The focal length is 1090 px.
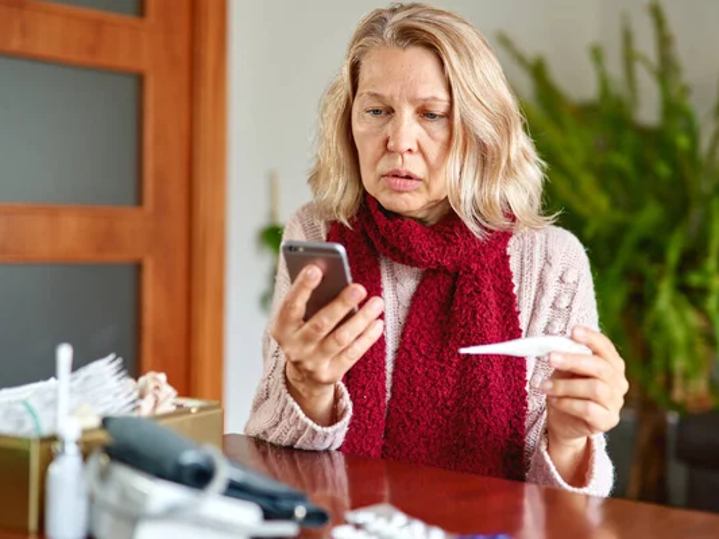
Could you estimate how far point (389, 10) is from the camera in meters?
1.79

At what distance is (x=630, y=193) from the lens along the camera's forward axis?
4016mm

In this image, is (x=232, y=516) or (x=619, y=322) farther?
(x=619, y=322)

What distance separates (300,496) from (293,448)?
477mm

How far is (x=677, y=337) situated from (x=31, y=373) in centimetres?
208

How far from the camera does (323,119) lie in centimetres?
189

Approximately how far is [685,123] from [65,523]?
3.48 meters

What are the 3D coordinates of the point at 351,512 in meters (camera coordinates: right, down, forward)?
(-0.01, 0.25, 1.14)

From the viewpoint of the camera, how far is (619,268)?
3811 millimetres

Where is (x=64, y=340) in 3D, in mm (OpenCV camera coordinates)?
(-843, 202, 3136)

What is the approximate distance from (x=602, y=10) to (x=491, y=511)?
4.13 metres

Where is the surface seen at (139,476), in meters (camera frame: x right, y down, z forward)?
(-0.19, 0.18, 0.95)

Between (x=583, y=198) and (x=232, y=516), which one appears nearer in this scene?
(x=232, y=516)

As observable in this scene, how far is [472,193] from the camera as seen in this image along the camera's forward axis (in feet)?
5.72

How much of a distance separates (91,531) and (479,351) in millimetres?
552

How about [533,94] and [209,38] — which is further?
[533,94]

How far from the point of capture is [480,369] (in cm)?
171

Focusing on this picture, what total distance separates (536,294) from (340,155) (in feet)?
1.33

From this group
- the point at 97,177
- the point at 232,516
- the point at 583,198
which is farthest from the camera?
the point at 583,198

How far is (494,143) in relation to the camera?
176cm

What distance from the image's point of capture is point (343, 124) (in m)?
1.84

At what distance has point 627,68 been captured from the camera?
4273 mm

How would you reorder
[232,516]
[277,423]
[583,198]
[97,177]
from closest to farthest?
[232,516], [277,423], [97,177], [583,198]
